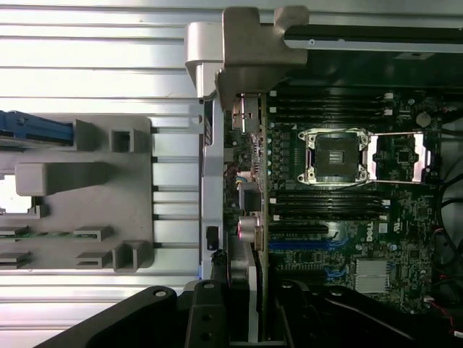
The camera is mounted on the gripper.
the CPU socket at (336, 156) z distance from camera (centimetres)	37
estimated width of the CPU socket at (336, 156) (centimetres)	8
